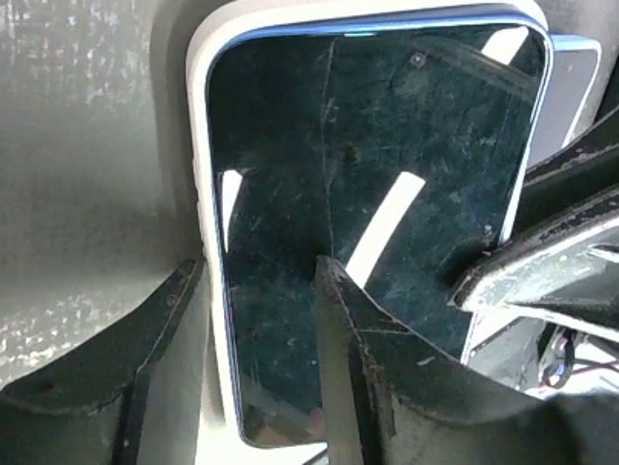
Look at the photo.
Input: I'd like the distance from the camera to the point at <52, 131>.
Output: 10.4 cm.
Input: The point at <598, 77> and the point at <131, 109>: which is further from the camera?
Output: The point at <598, 77>.
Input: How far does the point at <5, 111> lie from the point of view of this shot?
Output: 9.6 cm.
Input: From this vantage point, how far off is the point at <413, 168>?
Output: 13.7 cm.
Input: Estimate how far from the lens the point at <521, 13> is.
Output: 12.2 cm.
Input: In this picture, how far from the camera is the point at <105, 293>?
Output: 13.4 cm.
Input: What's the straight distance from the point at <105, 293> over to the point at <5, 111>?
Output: 5.1 cm.
